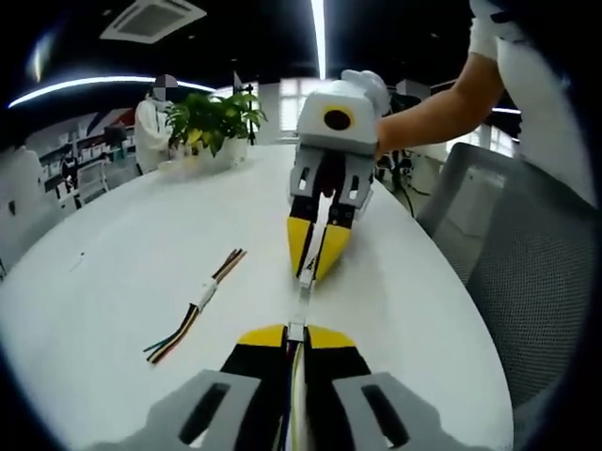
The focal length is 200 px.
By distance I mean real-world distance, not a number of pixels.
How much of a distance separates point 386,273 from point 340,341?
5.26 inches

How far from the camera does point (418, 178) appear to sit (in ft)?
9.927

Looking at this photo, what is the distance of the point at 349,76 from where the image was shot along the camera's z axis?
0.472 ft

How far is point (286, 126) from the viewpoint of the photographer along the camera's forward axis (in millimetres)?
5064

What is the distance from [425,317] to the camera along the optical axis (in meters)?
0.139

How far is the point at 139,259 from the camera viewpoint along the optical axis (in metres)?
0.205

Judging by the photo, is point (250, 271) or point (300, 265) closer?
point (300, 265)

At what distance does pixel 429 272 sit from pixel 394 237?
0.269ft

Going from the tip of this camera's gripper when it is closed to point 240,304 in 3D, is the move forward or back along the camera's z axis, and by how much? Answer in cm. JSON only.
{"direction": "forward", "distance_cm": 3.5}

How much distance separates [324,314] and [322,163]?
5.42 inches

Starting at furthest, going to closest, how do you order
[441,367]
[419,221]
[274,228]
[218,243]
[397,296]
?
[419,221] > [274,228] > [218,243] > [397,296] > [441,367]

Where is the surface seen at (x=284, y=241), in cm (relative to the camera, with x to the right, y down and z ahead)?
(-1.8, 1.0, 25.1)

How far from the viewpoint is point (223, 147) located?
24.00 inches

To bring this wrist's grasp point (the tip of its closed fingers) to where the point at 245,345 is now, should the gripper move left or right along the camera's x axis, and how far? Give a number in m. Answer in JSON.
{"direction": "left", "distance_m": 0.021}

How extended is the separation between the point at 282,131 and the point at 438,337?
19.270 ft

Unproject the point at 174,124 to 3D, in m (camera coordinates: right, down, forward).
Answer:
(-0.448, -0.392, 0.533)

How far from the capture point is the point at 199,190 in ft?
1.524

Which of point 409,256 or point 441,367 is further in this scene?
point 409,256

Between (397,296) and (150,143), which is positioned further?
(150,143)

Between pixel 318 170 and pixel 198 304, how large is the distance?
6.53 inches

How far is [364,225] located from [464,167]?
0.669 feet

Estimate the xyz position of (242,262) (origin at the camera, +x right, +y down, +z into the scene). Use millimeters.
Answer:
(-63, 32, 212)

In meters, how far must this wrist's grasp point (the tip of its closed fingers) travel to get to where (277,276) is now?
0.072

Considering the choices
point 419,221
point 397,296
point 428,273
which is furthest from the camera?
point 419,221

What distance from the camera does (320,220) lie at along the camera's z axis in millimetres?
304

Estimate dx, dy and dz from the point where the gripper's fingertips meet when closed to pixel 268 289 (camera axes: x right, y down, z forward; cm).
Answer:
(-2.5, 0.2, 5.2)

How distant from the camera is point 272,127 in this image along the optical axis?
512.5cm
